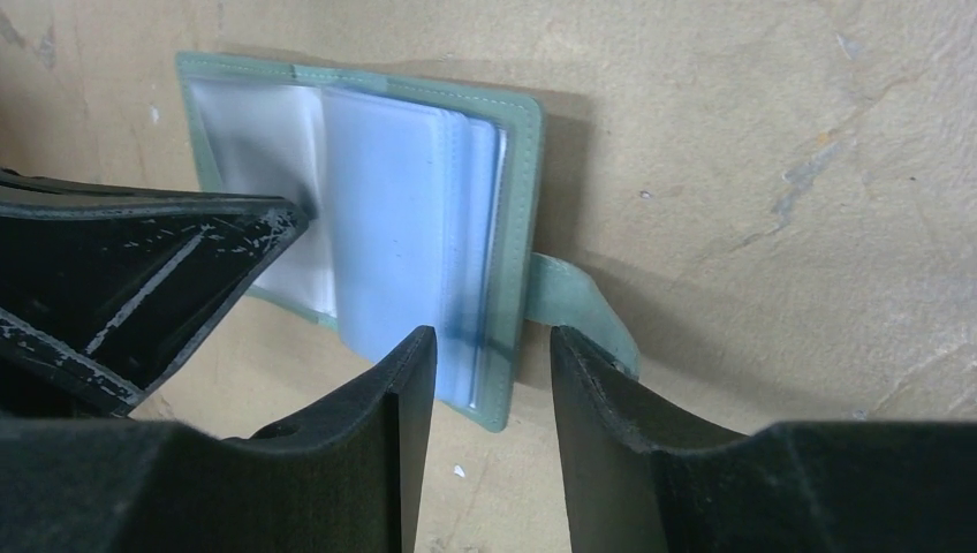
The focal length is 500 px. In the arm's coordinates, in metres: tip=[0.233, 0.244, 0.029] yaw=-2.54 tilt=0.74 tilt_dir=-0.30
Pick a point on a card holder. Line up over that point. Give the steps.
Card holder: pixel (398, 154)
Where the gripper would land: (498, 331)
Error right in the image ≈ -0.031 m
Error up in the image ≈ 0.052 m
Image right, in the arm's axes = (cos(yaw), sin(yaw)) = (cos(-2.54), sin(-2.54)) = (-0.824, -0.566)
Image up, in the arm's axes = (-sin(yaw), cos(yaw)) = (0.566, -0.824)
Move = error right × image right + error up × image up = -0.031 × (-0.824, -0.566) + 0.052 × (0.566, -0.824) = (0.055, -0.025) m
New position = tip + move = (0.233, 0.244) + (0.055, -0.025) = (0.288, 0.219) m
Distance to move = √(0.055² + (-0.025)²) = 0.060 m
Lined up before moving (within 0.02 m)? 0.060 ≥ 0.02, so no
